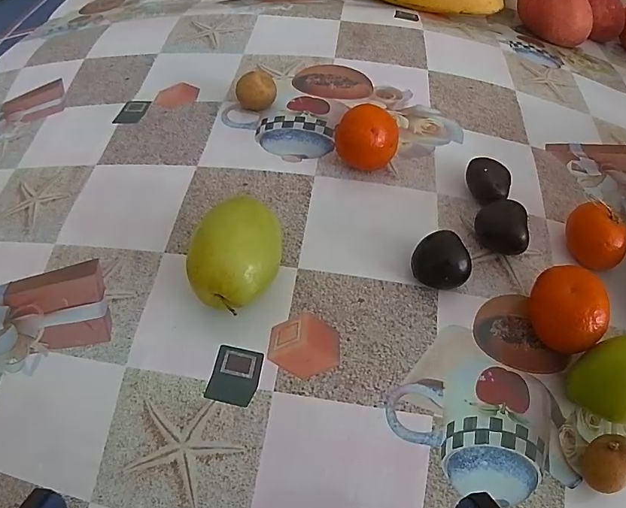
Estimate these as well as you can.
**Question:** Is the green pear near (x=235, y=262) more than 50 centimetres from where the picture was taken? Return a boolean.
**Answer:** false

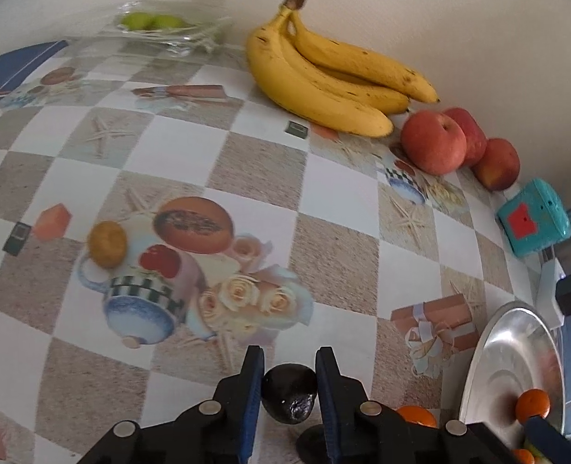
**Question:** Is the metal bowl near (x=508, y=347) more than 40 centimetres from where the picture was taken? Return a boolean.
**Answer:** false

